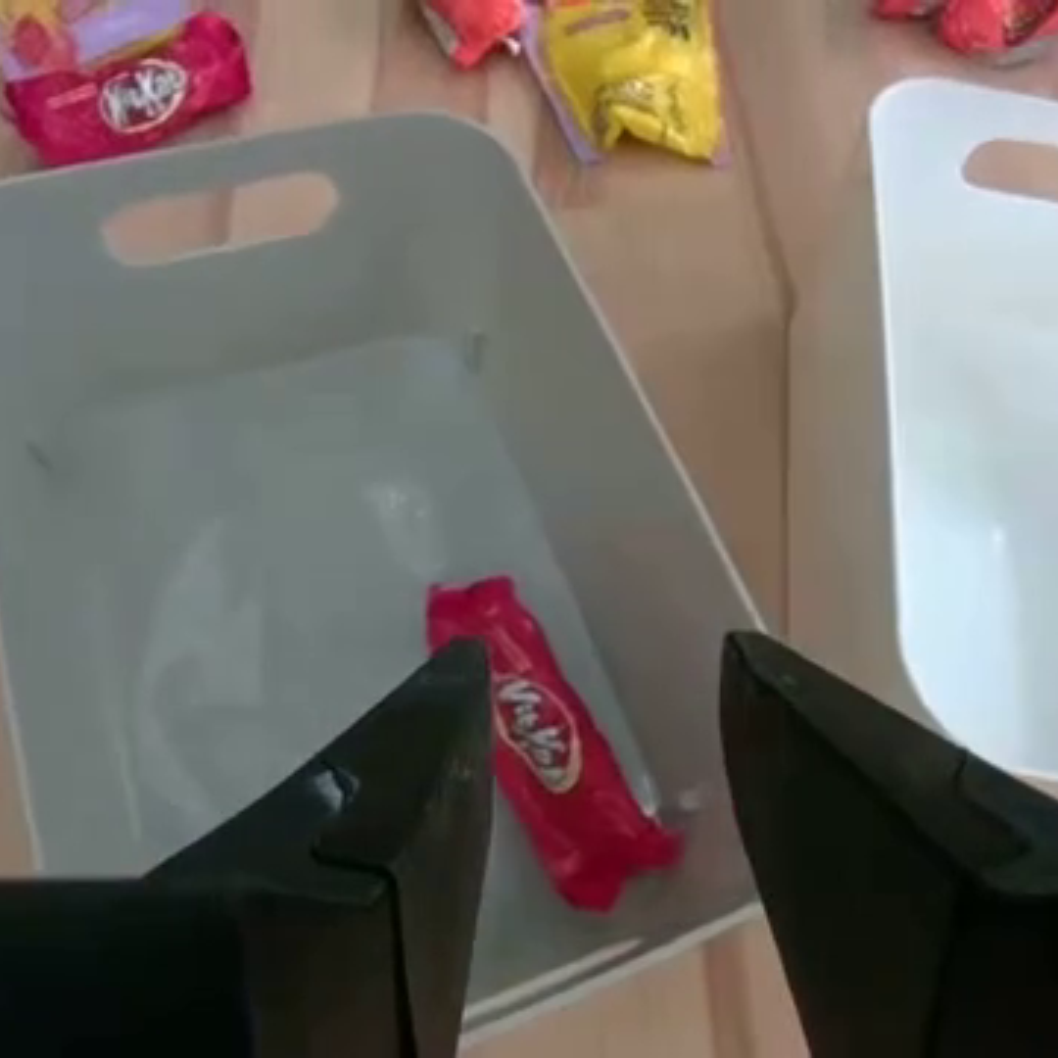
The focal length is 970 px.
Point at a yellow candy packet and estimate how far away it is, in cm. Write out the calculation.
Position in the image: (624, 63)
Edge pixels: (542, 80), (718, 80)
Span in pixels = 718 - 542 = 176 px
Real span ~ 6.6 cm
Distance = focal length * real span / span in pixels = 970 * 6.6 / 176 = 36.4 cm
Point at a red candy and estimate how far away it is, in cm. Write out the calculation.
Position in the image: (598, 839)
Edge pixels: (439, 590), (627, 878)
Span in pixels = sqrt((627 - 439)**2 + (878 - 590)**2) = 344 px
Real span ~ 8.4 cm
Distance = focal length * real span / span in pixels = 970 * 8.4 / 344 = 23.7 cm
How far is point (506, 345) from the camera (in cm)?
26.2
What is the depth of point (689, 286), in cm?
32.5
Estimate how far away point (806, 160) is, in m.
0.362
